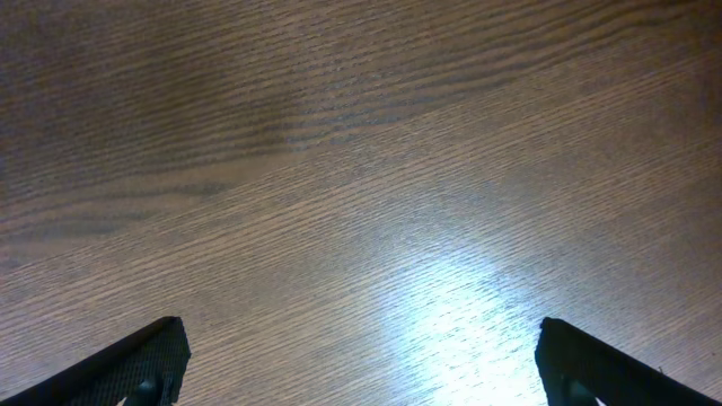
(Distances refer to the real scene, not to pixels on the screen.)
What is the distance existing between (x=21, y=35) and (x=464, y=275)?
0.241 meters

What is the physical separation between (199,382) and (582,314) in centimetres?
22.5

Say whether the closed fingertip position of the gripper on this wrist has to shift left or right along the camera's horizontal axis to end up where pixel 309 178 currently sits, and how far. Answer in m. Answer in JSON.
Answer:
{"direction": "left", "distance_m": 0.024}

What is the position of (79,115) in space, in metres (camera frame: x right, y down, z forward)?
(-0.126, -0.039, 0.164)

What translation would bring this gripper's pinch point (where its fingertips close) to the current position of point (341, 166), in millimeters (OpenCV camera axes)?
(-8, -53, 94)

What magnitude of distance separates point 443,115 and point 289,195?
0.304ft

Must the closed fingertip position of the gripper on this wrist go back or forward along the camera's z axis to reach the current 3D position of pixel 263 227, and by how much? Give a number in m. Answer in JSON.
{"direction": "forward", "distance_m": 0.089}

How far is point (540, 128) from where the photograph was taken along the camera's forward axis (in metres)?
0.209

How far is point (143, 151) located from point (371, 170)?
110 mm

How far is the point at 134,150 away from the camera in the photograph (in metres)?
0.170

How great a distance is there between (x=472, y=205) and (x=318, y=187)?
0.283ft

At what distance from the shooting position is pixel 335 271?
0.193 m

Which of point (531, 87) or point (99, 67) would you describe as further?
point (531, 87)

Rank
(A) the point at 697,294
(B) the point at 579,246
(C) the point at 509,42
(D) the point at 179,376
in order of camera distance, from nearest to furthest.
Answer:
1. (D) the point at 179,376
2. (C) the point at 509,42
3. (B) the point at 579,246
4. (A) the point at 697,294

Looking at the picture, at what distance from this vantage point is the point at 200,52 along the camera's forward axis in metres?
0.171

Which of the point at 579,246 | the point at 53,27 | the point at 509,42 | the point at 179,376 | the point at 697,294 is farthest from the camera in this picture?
the point at 697,294

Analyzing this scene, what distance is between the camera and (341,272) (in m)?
0.194

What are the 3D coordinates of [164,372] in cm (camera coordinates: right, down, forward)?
(-4.5, 4.0, 8.4)

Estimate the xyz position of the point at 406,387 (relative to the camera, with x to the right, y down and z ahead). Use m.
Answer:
(0.028, 0.106, 0.207)

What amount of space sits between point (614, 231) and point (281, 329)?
207mm

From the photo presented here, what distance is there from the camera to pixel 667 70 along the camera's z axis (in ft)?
0.728

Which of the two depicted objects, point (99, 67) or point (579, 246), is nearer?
point (99, 67)

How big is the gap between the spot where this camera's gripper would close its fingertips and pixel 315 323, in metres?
0.106

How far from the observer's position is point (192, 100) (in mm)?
173

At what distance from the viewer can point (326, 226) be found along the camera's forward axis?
0.190m

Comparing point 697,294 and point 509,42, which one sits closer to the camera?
point 509,42

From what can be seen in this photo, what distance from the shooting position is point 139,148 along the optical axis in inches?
6.70
